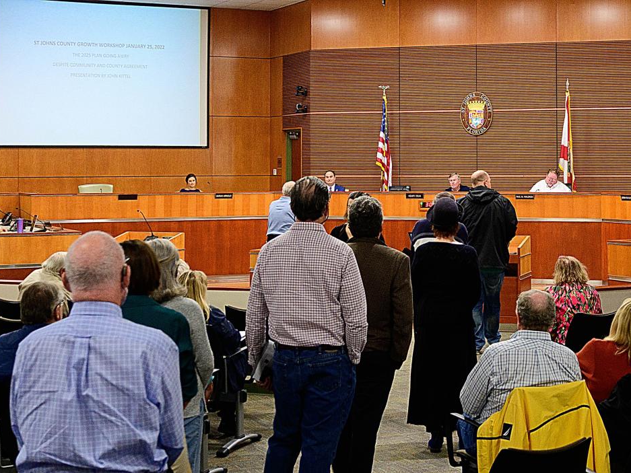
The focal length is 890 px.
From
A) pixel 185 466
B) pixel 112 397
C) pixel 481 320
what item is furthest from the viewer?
pixel 481 320

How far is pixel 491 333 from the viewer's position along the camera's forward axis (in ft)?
26.0

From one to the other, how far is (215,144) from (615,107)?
23.7ft

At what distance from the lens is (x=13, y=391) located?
219cm

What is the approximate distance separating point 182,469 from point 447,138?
13.0 meters

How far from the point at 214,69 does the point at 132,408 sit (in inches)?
598

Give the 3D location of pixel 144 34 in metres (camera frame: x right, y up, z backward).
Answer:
(-3.06, 3.62, -16.10)

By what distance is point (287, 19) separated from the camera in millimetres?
16671

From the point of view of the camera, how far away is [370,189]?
1583 centimetres

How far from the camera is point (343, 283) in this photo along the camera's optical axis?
357 centimetres

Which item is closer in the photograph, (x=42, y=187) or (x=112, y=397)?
(x=112, y=397)

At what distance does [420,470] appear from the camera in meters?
4.77

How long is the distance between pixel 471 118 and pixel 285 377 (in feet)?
40.8

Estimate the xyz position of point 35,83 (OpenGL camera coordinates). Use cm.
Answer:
(-482, 264, -1550)

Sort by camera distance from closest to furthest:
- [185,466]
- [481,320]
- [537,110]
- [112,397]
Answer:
[112,397]
[185,466]
[481,320]
[537,110]

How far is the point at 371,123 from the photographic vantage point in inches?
621

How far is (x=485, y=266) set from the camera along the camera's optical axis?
7.88 metres

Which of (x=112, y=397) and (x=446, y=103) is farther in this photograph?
(x=446, y=103)

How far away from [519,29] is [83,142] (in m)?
7.87

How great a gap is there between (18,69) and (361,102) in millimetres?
5936

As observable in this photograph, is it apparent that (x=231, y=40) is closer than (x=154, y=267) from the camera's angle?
No

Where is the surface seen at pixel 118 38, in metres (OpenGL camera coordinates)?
(-3.51, 3.52, -15.99)

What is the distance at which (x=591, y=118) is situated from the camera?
1484 centimetres
